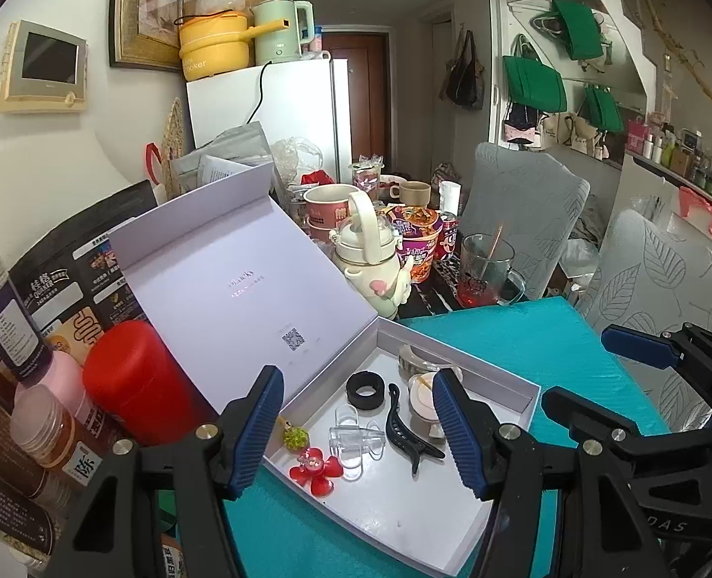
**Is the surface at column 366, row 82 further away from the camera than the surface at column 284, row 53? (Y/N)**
Y

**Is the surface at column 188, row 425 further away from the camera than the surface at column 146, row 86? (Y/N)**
N

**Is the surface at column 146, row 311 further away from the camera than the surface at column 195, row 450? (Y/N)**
Y

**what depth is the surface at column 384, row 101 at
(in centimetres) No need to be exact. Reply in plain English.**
About 333 cm from the camera.

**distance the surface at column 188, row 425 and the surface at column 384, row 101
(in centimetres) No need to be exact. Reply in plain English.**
That's roughly 403 cm.

